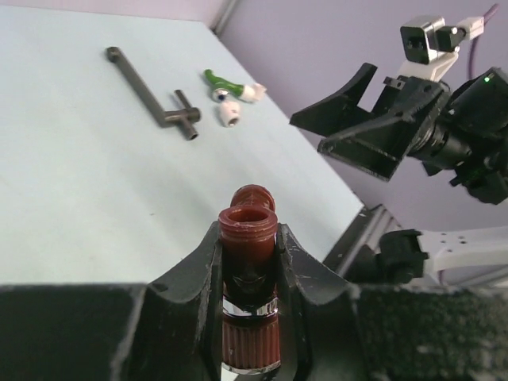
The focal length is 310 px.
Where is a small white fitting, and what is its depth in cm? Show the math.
Position in the image: (228, 109)
Endpoints: (229, 101), (229, 126)
Apparent size = 126 − 101 = 25 px
Real size ≈ 5.6 cm
Distance from the camera = focal length × real size ÷ apparent size = 310 × 5.6 ÷ 25 = 69.4 cm
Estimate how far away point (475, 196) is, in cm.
38.6
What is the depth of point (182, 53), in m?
0.742
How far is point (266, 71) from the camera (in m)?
0.927
